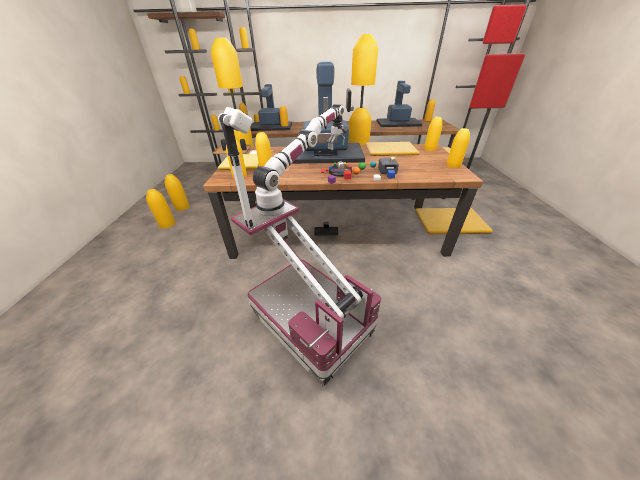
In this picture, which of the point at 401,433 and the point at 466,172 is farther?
the point at 466,172

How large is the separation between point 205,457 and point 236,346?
1.930ft

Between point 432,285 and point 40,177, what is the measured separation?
3615 mm

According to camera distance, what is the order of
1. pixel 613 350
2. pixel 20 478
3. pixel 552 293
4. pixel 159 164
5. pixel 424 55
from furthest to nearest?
pixel 159 164
pixel 424 55
pixel 552 293
pixel 613 350
pixel 20 478

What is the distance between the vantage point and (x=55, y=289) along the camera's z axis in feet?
7.101

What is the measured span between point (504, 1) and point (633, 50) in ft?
5.499

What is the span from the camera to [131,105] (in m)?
3.323

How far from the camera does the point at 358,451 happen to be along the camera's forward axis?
1.259 meters

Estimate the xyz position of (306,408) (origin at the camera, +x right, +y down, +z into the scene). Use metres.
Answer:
(-0.077, 0.960, 1.414)

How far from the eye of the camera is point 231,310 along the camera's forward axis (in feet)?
6.414

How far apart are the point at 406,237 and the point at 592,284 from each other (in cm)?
153.8

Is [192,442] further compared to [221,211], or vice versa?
[221,211]

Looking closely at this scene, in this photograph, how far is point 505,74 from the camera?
3247 millimetres

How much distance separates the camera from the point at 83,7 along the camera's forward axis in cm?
266.8

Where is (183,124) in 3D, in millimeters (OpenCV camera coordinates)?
(-2298, -1944, 4179)

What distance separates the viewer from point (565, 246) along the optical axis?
2.491m

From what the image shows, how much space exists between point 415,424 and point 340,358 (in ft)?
1.694

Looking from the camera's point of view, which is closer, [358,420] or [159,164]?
[358,420]

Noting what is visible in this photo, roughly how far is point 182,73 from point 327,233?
3437mm

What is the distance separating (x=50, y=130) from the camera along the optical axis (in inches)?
91.72

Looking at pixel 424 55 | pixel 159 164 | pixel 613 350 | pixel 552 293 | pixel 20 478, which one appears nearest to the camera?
pixel 20 478

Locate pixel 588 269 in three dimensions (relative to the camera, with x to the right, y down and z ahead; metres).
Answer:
(2.416, 0.265, 2.234)

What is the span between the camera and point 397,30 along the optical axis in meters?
3.426
